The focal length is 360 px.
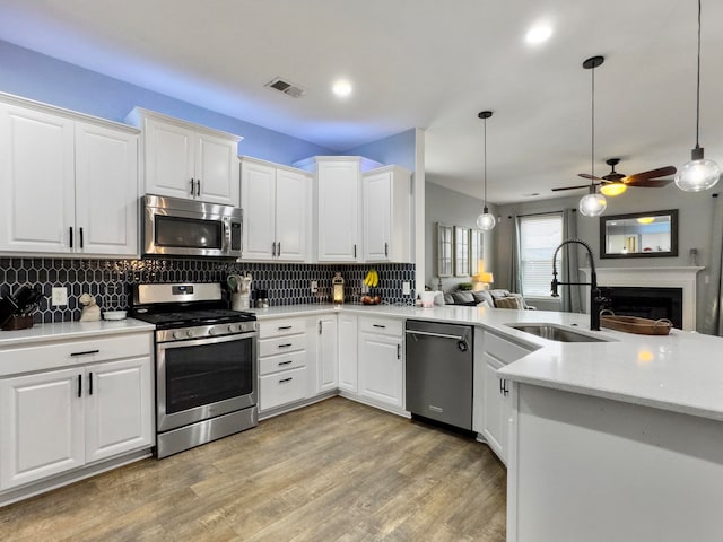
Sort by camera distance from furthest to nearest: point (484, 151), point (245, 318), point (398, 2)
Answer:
point (484, 151) → point (245, 318) → point (398, 2)

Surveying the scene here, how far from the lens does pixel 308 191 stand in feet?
12.5

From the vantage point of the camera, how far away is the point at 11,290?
2383 mm

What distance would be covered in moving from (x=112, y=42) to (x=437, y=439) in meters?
3.60

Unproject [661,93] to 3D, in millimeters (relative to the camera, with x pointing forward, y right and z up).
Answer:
(3100, 2587, 1535)

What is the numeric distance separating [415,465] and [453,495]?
356mm

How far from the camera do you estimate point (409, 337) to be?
3068 millimetres

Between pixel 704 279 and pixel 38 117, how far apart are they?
8618 millimetres

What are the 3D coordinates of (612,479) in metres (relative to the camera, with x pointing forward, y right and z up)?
(1.14, 0.80, -0.66)

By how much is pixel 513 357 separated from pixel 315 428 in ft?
5.50

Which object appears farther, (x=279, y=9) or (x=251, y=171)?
(x=251, y=171)

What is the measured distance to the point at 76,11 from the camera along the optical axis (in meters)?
2.11

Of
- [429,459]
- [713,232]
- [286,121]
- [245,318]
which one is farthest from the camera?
[713,232]

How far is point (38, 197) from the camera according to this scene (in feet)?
7.41

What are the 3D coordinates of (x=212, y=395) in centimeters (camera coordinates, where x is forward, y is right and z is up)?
(269, -111, -93)

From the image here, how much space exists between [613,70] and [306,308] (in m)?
3.24

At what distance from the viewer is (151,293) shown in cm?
288

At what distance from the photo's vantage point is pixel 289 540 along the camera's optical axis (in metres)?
1.69

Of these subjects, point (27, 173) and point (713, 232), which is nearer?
point (27, 173)

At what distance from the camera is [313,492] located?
206 centimetres

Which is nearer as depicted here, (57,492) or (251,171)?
(57,492)

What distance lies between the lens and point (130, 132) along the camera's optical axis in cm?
260

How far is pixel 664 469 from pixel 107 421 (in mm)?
2751
